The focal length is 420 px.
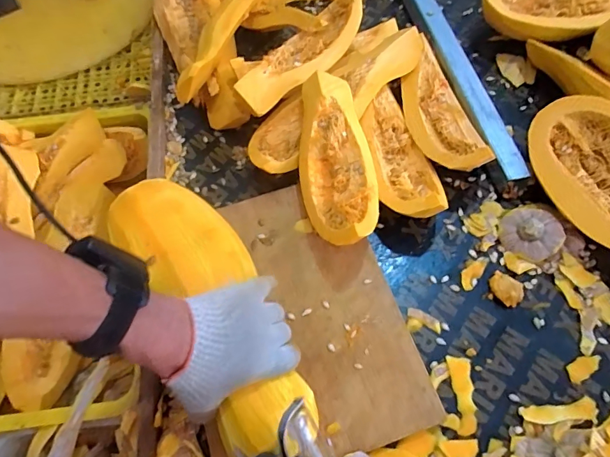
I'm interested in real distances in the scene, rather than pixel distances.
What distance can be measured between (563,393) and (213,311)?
450 mm

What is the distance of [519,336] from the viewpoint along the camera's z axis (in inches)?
22.19

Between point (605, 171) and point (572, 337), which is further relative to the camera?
point (605, 171)

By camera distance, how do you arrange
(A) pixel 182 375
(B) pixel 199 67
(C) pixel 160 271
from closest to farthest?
1. (A) pixel 182 375
2. (C) pixel 160 271
3. (B) pixel 199 67

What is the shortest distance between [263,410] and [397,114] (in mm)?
501

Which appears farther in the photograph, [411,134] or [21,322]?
[411,134]

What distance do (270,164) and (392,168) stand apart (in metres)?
0.185

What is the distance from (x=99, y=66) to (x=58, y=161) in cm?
22.8

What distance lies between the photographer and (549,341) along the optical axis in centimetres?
55.9

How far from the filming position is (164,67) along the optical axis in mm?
781

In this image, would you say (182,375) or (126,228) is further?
(126,228)

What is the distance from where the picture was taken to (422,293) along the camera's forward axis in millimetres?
598

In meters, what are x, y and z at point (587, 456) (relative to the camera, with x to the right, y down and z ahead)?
(0.315, 0.254, 0.472)

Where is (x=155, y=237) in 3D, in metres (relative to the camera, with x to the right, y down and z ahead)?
(-0.162, 0.010, 0.457)

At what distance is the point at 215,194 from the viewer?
68.1cm

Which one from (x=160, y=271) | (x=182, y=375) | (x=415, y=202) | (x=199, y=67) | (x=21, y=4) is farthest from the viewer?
(x=21, y=4)

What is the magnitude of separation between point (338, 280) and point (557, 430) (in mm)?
317

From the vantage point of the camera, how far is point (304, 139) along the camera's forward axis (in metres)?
0.644

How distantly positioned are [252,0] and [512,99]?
50.2 cm

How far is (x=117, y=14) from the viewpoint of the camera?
88.3 centimetres

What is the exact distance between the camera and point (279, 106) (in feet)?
2.375

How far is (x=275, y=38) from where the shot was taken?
839 mm

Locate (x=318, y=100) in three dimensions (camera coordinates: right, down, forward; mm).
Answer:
(20, -197, 650)
